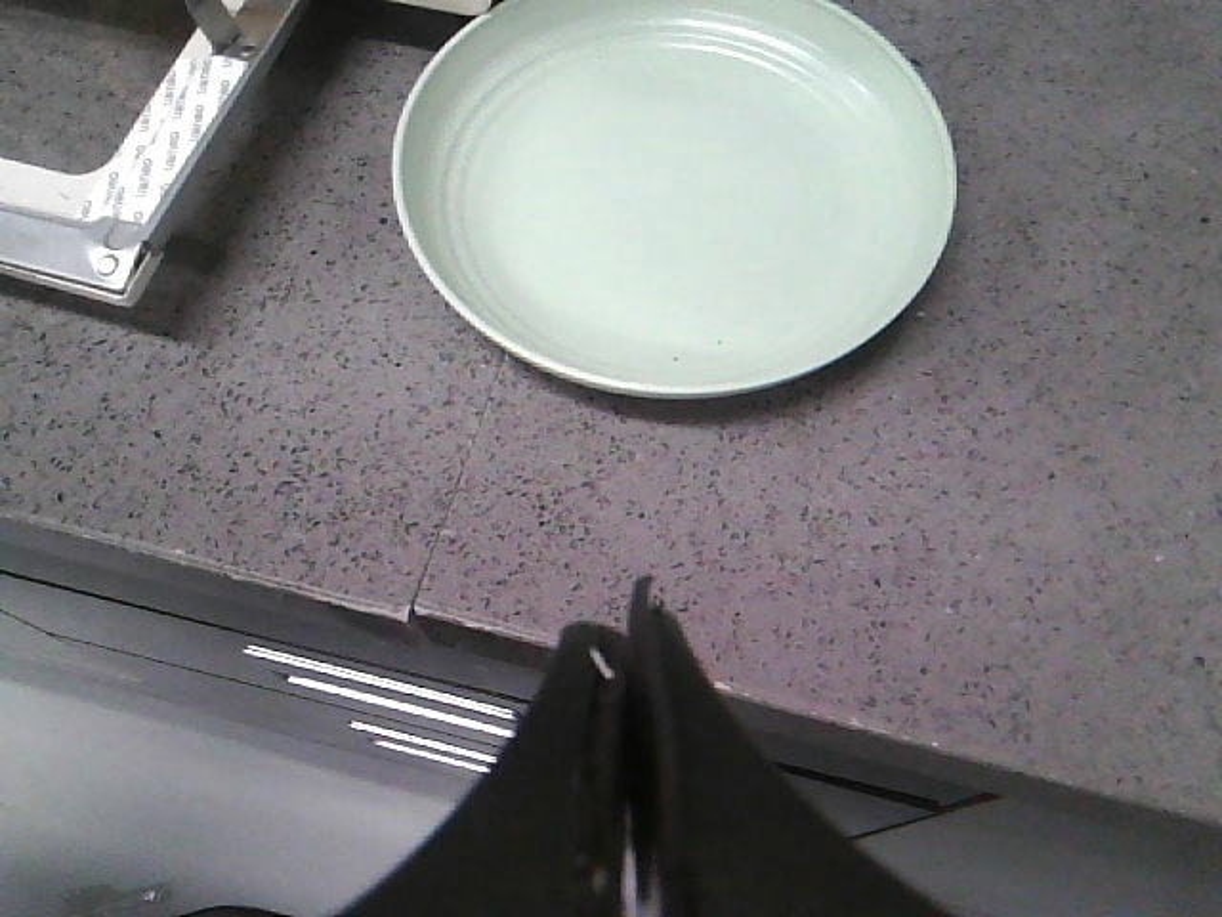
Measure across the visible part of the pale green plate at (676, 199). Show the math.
Physical size ≈ 19.4 cm
Opposite edges: (396, 198), (953, 198)
Size in pixels = 953 − 396 = 557 px
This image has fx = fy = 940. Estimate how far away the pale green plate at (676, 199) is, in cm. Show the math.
Distance = focal length × physical size / size in pixels = 940 × 19.4 / 557 = 32.7 cm
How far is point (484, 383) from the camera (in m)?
0.326
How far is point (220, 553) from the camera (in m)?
0.298
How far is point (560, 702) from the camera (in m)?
0.092
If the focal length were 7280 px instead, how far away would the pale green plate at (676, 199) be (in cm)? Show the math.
Distance = focal length × physical size / size in pixels = 7280 × 19.4 / 557 = 253.6 cm
